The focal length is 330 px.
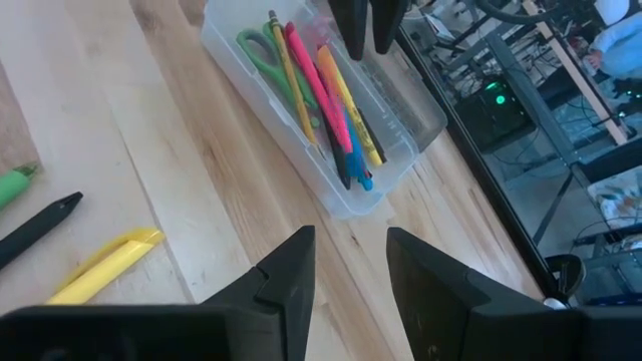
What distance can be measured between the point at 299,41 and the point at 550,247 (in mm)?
3294

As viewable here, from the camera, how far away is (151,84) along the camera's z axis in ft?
0.776

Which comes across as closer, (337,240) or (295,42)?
(337,240)

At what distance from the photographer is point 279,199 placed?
0.861 feet

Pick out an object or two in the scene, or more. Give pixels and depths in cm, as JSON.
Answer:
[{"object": "black pen", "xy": [39, 230], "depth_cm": 15.7}]

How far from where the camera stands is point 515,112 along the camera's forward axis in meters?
2.491

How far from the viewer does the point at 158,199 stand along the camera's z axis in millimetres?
205

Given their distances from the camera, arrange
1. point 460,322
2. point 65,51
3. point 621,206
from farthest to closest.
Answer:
point 621,206, point 65,51, point 460,322

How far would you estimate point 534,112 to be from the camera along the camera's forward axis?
2.450 metres

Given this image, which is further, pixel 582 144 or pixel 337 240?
pixel 582 144

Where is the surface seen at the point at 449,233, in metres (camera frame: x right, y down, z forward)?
(0.155, 0.060, 0.394)

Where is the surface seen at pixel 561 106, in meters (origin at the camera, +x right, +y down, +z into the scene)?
(1.987, -0.640, 2.683)

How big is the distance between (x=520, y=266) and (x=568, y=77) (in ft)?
9.589

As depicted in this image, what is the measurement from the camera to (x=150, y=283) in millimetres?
183

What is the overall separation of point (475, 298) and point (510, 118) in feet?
9.478

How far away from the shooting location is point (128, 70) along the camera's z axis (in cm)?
23.0

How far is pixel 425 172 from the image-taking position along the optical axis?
42.1 cm

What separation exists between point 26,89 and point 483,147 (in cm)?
295.3
